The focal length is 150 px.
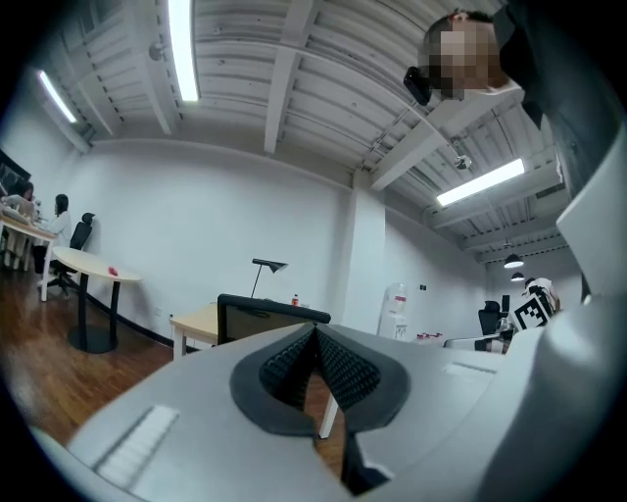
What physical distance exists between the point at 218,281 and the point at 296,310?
4.450 feet

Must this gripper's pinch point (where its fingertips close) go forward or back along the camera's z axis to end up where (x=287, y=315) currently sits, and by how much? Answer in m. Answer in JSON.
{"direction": "forward", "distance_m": 0.447}

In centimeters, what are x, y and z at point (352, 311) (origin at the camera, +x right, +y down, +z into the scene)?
(47.4, 72.0, 161.6)

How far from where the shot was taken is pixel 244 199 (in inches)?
67.27

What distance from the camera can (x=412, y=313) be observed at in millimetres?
2217

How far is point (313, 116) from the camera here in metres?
1.469

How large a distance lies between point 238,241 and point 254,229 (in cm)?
23.3

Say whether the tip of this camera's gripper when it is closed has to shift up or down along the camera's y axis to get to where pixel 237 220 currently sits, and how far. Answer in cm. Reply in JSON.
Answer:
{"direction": "up", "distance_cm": 41.7}

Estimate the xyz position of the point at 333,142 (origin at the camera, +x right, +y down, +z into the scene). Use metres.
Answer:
(0.310, -1.531, 1.804)

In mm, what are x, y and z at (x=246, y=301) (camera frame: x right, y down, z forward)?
(-256, 202, 529)

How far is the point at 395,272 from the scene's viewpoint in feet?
7.265

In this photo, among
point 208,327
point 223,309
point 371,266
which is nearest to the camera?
point 223,309

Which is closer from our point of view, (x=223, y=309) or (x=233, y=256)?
(x=223, y=309)

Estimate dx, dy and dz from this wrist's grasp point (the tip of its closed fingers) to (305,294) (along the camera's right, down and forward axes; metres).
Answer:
(-0.090, 0.496, 1.649)

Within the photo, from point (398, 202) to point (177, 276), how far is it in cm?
353.7

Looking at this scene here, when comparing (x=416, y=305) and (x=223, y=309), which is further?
(x=416, y=305)

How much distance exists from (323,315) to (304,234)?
1370 mm

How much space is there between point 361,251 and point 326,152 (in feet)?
5.199

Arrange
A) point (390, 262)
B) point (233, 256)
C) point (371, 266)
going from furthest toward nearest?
point (390, 262) > point (371, 266) > point (233, 256)

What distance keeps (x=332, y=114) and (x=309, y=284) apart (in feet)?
7.051

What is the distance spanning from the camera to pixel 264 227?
173.5 cm

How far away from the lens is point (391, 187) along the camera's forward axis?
94.19 inches

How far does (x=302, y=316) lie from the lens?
569mm

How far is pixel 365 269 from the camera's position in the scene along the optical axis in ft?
5.835

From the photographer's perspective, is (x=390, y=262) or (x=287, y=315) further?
(x=390, y=262)

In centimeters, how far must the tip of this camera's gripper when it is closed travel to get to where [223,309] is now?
57.7

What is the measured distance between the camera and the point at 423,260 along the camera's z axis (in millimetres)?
2482
